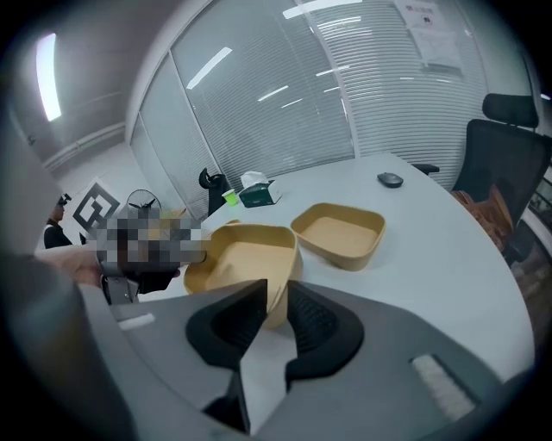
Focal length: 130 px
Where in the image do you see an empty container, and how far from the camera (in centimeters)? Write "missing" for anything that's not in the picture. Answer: <341, 232>, 25.3cm
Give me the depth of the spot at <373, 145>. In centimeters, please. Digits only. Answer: 58.0
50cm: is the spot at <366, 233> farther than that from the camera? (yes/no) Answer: No
